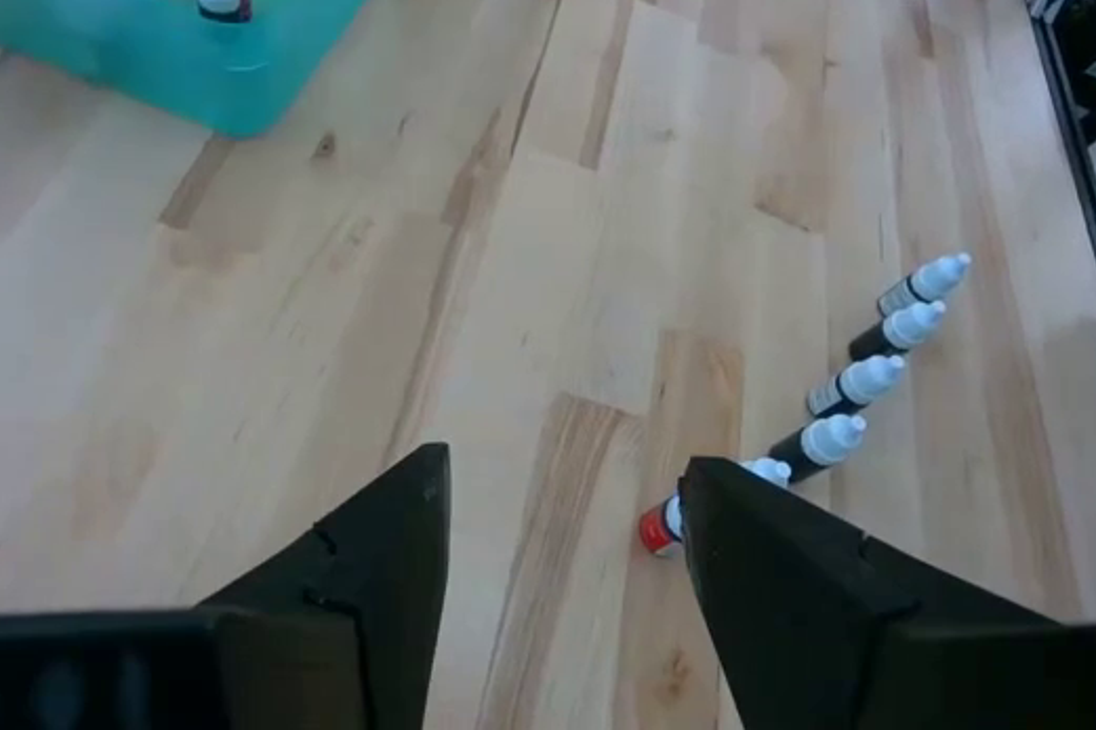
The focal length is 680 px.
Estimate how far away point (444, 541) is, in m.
0.099
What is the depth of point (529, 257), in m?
0.312
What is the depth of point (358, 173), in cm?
31.1
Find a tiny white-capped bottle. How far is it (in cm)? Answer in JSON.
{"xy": [909, 327], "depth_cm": 30.3}
